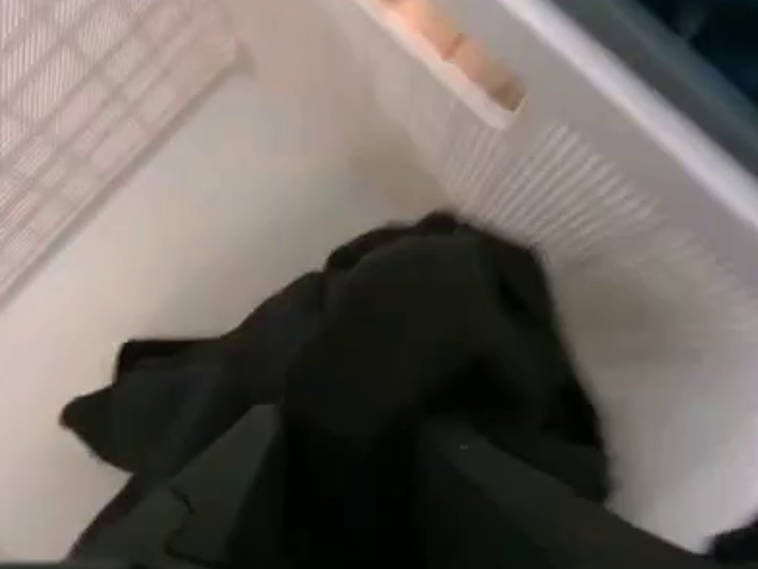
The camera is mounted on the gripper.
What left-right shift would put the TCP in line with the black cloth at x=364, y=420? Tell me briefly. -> Just about 0.2 cm right.
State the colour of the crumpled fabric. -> The crumpled fabric is black.
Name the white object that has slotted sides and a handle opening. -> A plastic basket
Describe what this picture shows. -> A blurry close-up looks down into a white plastic basket with crumpled black cloth inside and what look like fingers at its handle opening.
